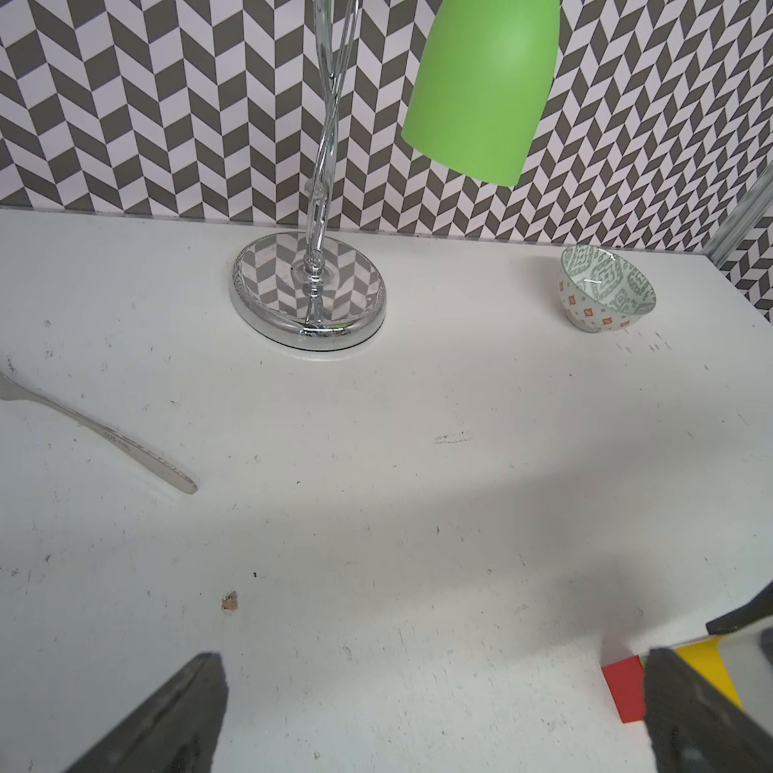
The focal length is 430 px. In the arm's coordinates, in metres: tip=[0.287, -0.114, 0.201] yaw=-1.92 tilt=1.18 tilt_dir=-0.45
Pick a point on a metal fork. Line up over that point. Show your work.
Metal fork: at (8, 390)
Spot straight below the gripper: (323, 740)
Gap right in the picture: about -0.232 m
Gap up in the picture: about 0.173 m
Picture right, in the arm's axes = (cos(yaw), sin(yaw)) = (cos(-1.92), sin(-1.92)) = (-0.342, -0.940)
Picture up, in the arm's axes = (-sin(yaw), cos(yaw)) = (0.940, -0.342)
Move = gap right * picture right + gap up * picture up = -0.232 * (-0.342, -0.940) + 0.173 * (0.940, -0.342) = (0.242, 0.159) m
Goal = tip + move = (0.287, -0.114) + (0.242, 0.159) = (0.529, 0.045) m
Distance to move = sqrt(0.242^2 + 0.159^2) = 0.290 m
Lined up to begin with (within 0.02 m)? 0.290 >= 0.02, so no
